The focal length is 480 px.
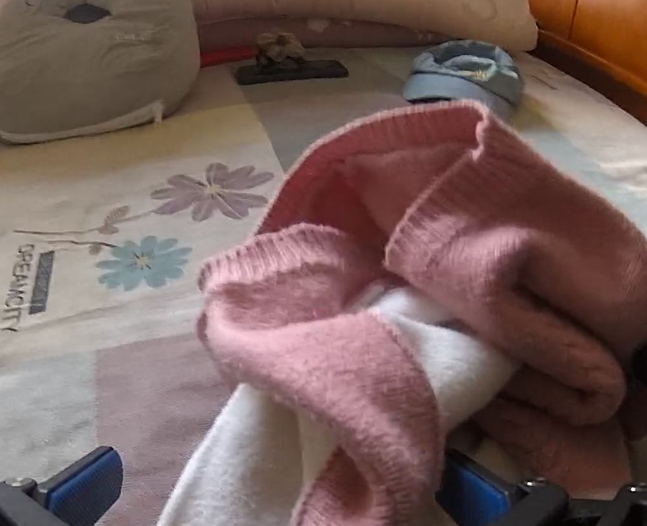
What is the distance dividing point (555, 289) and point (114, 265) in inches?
12.04

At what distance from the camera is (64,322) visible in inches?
11.43

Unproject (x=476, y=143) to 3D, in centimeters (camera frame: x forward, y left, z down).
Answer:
(16.7, -5.6, -4.5)

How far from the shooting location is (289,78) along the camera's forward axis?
66.3 cm

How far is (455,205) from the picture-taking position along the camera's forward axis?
163mm

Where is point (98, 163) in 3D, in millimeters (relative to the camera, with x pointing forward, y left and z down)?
(465, 237, -114)

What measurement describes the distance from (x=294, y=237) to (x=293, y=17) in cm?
72.7

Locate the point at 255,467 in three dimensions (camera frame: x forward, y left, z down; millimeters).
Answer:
(166, 25, 76)

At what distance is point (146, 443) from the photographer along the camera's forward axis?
0.227 metres

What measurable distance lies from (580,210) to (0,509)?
187 millimetres

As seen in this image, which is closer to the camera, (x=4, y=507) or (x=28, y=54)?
(x=4, y=507)

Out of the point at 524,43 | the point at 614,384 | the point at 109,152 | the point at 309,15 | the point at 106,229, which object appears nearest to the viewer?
the point at 614,384

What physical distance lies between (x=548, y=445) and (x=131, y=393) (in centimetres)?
22.0

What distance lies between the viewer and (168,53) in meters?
0.540

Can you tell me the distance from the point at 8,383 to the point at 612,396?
0.322m

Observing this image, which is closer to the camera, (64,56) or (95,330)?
(95,330)

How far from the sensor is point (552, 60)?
95.2 centimetres

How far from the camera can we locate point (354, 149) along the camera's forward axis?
19.0cm

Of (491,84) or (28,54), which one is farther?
(491,84)

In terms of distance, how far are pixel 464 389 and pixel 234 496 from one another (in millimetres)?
94

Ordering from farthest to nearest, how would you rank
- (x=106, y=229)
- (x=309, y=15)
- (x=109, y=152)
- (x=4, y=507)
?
(x=309, y=15), (x=109, y=152), (x=106, y=229), (x=4, y=507)

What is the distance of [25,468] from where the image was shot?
204mm

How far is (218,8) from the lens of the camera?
0.693 m
